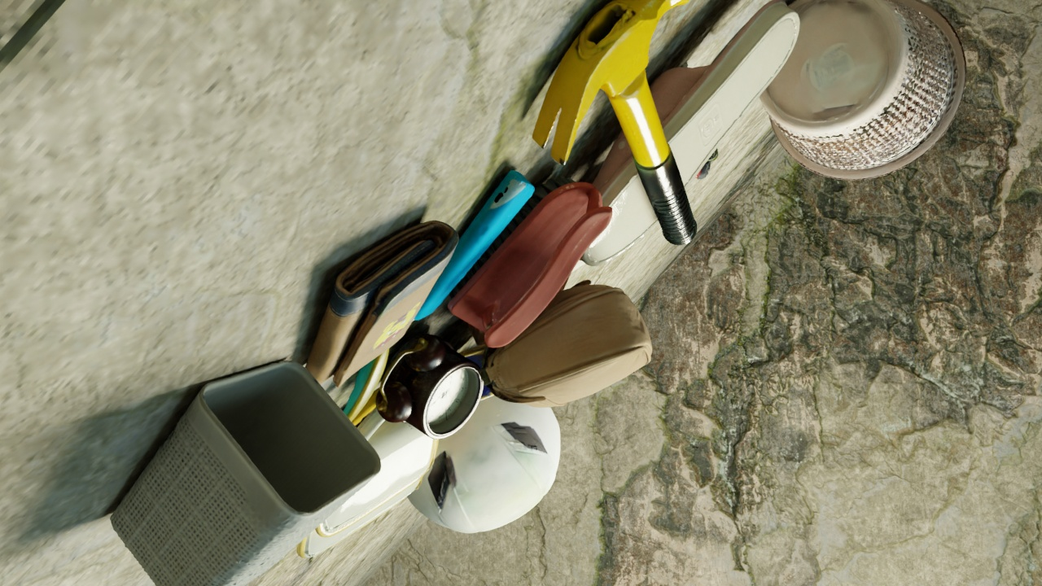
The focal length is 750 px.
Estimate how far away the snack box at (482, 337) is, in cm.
71.3
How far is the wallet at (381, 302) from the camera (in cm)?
46.9
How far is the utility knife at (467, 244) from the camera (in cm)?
54.8
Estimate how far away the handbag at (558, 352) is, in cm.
70.5
